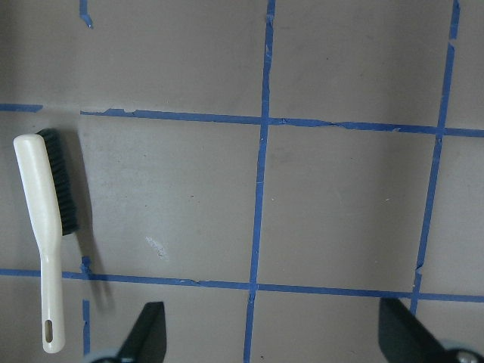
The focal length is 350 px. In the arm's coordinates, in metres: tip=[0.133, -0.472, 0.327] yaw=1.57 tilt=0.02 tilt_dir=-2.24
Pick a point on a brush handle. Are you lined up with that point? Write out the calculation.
Brush handle: at (51, 271)
Going straight down, the gripper lands at: (256, 199)
Offset right in the image ≈ -0.264 m
Offset up in the image ≈ -0.080 m
Image right, in the arm's axes = (cos(yaw), sin(yaw)) = (cos(1.57), sin(1.57)) = (0.001, 1.000)
Image up, in the arm's axes = (-sin(yaw), cos(yaw)) = (-1.000, 0.001)
Move = offset right × image right + offset up × image up = -0.264 × (0.001, 1.000) + (-0.080) × (-1.000, 0.001) = (0.080, -0.264) m
Goal = tip + move = (0.133, -0.472) + (0.080, -0.264) = (0.213, -0.736) m
Length of the move = √(0.080² + (-0.264)²) = 0.276 m
Lined up (within 0.02 m)? 0.276 ≥ 0.02, so no
